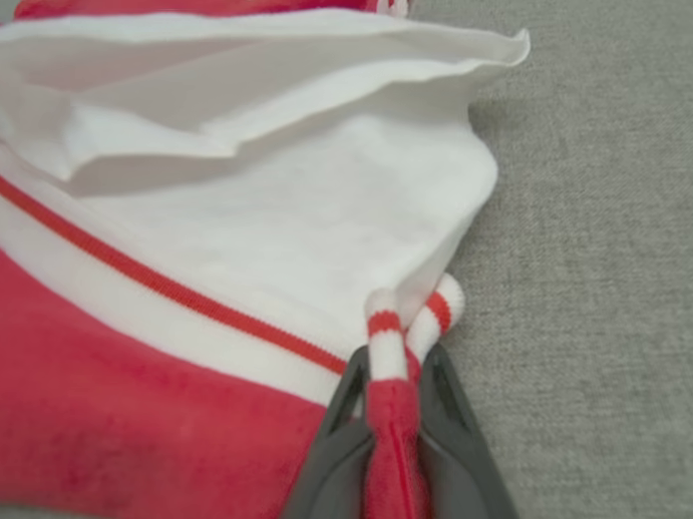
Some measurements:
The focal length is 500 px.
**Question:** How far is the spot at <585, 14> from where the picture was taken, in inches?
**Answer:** approximately 7.4 in

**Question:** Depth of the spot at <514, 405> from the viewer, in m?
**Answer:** approximately 0.086 m

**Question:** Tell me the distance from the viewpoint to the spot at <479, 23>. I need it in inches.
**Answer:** approximately 7.6 in

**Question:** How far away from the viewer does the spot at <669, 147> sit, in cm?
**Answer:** approximately 12.6 cm

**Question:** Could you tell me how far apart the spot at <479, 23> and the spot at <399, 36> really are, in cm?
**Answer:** approximately 9.1 cm

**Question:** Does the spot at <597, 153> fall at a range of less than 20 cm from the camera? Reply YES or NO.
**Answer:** YES

